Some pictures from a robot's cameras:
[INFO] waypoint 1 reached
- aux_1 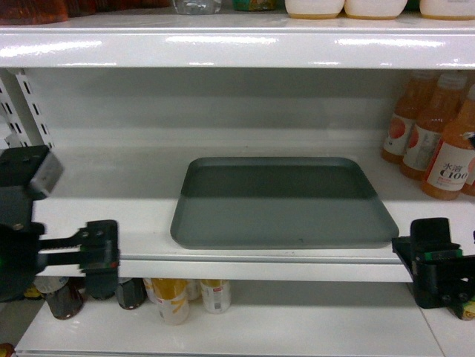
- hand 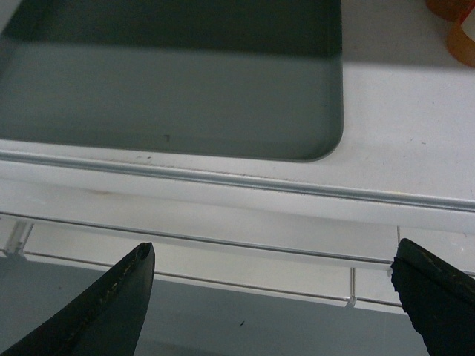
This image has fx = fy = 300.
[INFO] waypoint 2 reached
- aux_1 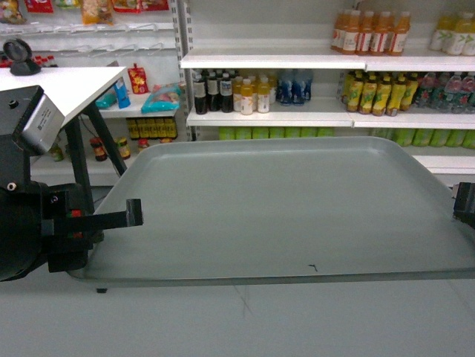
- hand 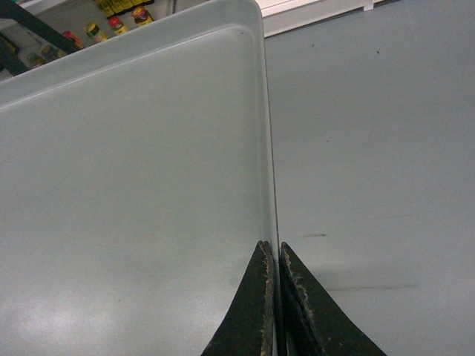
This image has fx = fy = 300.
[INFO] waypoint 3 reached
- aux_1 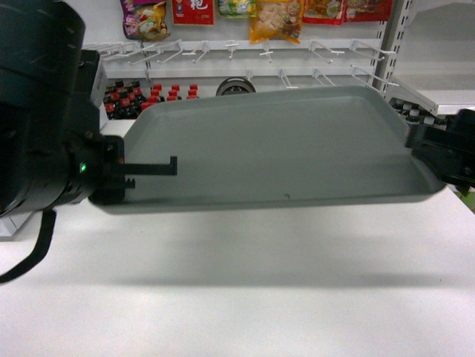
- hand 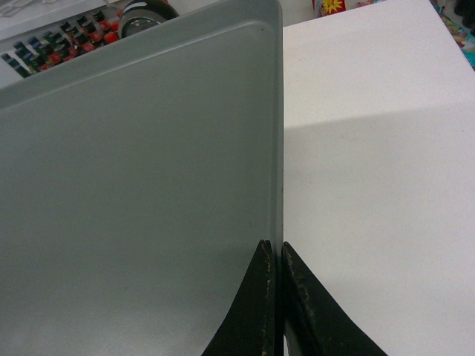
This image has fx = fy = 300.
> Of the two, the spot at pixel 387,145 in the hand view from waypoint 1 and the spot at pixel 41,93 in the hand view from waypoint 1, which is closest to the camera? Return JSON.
{"answer": "spot at pixel 387,145 in the hand view from waypoint 1"}
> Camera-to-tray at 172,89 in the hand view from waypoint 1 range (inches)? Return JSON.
{"answer_in": 11.2}
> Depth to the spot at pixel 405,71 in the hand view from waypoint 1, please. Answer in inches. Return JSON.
{"answer_in": 10.8}
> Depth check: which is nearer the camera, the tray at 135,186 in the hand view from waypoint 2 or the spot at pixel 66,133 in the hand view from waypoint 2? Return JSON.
{"answer": "tray at 135,186 in the hand view from waypoint 2"}
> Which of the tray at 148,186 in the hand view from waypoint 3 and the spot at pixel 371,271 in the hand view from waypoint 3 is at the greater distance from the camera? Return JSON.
{"answer": "spot at pixel 371,271 in the hand view from waypoint 3"}
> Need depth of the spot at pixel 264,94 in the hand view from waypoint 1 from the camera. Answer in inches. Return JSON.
{"answer_in": 10.9}
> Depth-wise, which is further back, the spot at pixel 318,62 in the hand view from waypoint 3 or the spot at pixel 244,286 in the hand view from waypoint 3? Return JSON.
{"answer": "spot at pixel 318,62 in the hand view from waypoint 3"}
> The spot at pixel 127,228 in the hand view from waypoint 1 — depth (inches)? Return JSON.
{"answer_in": 22.5}
